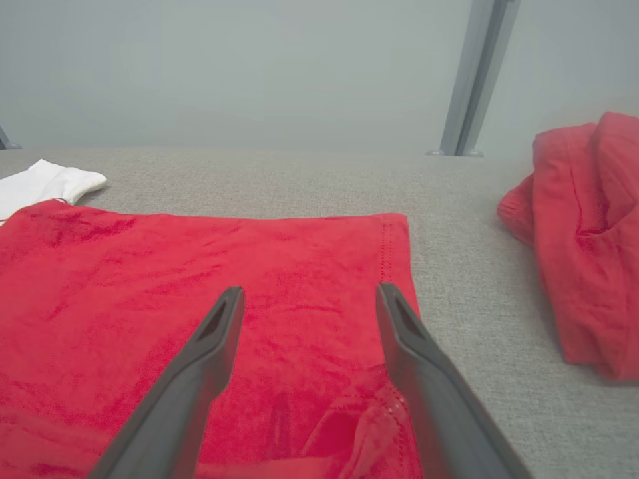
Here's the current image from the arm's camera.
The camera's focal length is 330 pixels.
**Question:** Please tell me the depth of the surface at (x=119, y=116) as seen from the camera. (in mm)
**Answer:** 663

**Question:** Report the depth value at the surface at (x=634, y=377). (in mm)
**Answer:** 144

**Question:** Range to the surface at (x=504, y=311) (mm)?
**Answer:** 185

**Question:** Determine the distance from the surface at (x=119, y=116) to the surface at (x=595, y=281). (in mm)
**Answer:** 784

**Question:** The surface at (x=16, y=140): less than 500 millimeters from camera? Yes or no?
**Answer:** no

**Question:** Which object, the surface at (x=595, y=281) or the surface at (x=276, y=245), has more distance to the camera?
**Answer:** surface at (x=276, y=245)

